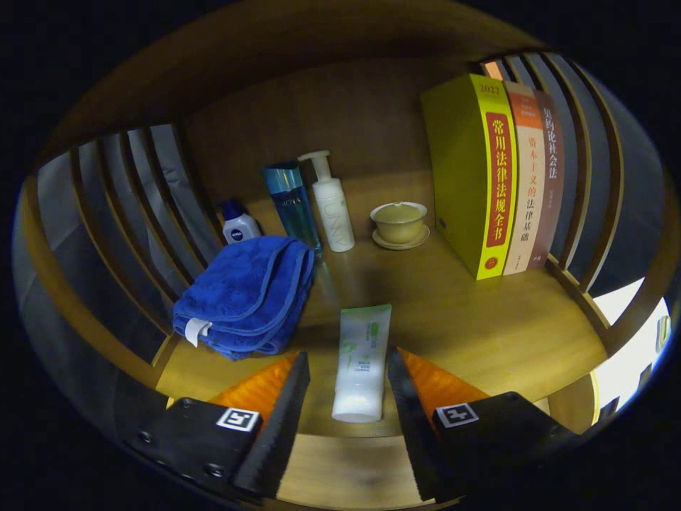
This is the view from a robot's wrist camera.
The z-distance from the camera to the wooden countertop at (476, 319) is 18.3 cm.
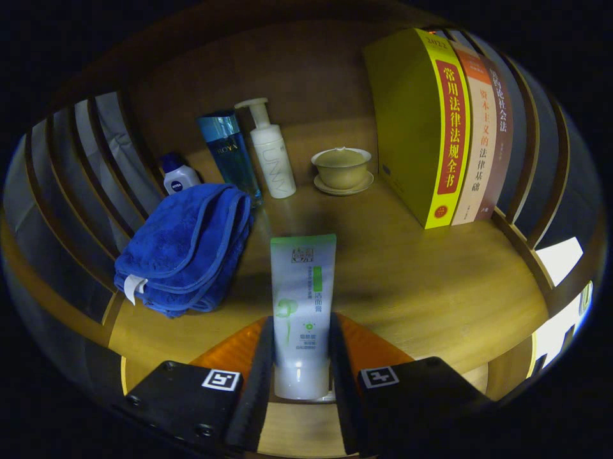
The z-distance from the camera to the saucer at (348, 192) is 27.4 cm.
